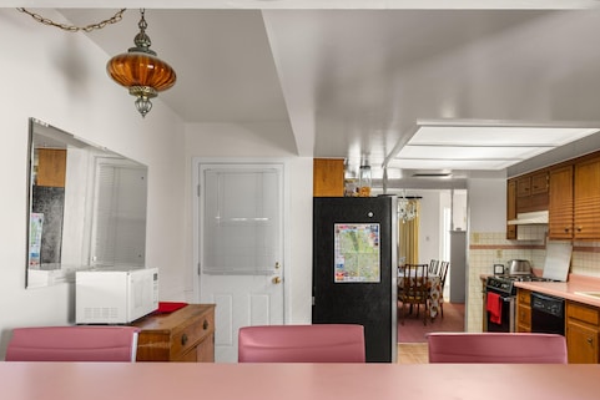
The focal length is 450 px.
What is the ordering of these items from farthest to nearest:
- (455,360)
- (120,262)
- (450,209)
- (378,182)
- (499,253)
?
(450,209)
(378,182)
(499,253)
(120,262)
(455,360)

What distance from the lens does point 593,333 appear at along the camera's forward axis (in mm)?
3177

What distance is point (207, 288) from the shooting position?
4238mm

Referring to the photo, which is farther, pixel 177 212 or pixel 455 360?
pixel 177 212

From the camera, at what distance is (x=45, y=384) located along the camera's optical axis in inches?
43.1

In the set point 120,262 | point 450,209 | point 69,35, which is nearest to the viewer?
point 69,35

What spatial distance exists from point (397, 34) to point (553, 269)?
4.11 m

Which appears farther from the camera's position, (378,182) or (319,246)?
(378,182)

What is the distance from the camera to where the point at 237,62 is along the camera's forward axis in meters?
2.84

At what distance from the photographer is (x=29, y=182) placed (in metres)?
1.98

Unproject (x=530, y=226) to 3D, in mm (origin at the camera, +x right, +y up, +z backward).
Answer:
(2787, -316, -5336)

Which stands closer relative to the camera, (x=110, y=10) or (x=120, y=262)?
(x=110, y=10)

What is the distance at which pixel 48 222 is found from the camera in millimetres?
2090

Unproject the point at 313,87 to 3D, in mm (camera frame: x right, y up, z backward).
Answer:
(69, 544, -2203)

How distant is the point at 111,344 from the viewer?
1.57 metres

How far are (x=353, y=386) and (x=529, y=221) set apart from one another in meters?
4.36

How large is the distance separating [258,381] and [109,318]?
141 centimetres

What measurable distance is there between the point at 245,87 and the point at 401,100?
1369 mm

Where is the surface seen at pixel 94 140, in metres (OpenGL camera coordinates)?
(-1.12, 0.33, -2.55)

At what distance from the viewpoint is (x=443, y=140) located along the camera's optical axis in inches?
126

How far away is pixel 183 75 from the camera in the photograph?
3088 millimetres

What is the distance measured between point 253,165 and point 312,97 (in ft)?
6.59

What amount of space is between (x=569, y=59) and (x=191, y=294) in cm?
352
